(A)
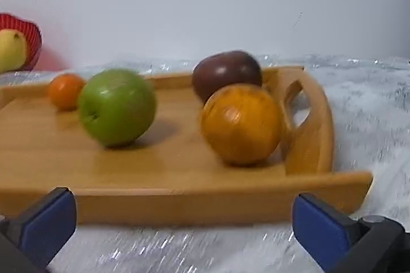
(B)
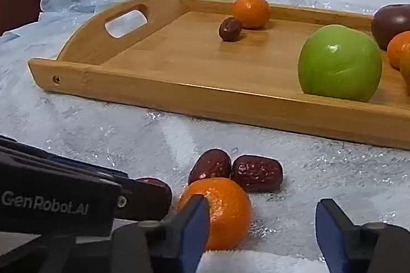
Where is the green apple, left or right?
right

